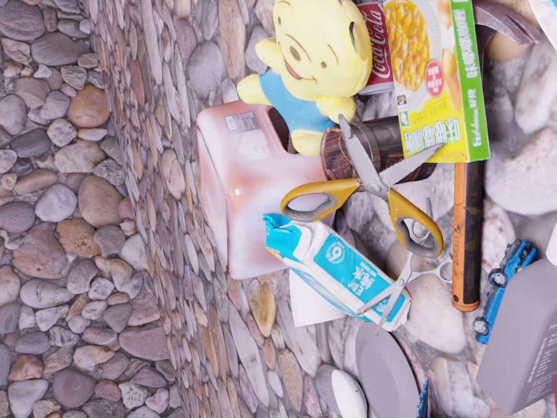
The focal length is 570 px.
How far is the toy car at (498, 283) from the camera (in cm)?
54.5
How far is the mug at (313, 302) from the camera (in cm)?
90.8
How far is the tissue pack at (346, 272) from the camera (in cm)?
73.0
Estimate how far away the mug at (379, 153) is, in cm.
65.1
